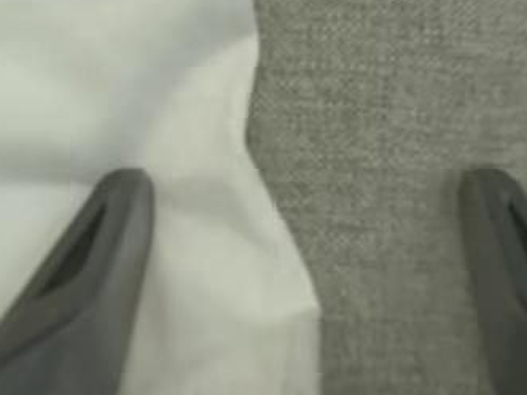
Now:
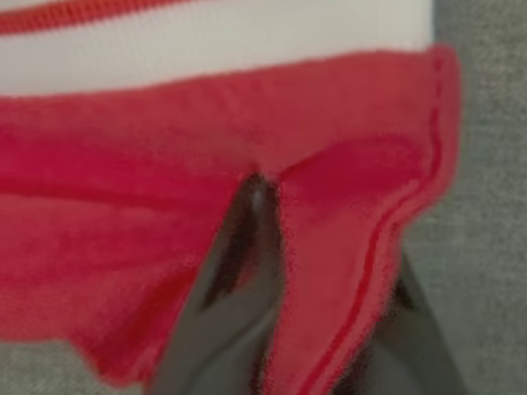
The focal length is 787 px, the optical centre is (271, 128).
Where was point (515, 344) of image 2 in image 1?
out of view
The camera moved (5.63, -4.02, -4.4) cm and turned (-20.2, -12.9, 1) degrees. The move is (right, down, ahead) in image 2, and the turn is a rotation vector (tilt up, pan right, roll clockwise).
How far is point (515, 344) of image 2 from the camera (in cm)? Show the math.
In image 1: out of view, so can't triangulate
Depth by eye ≈ 12.2 cm
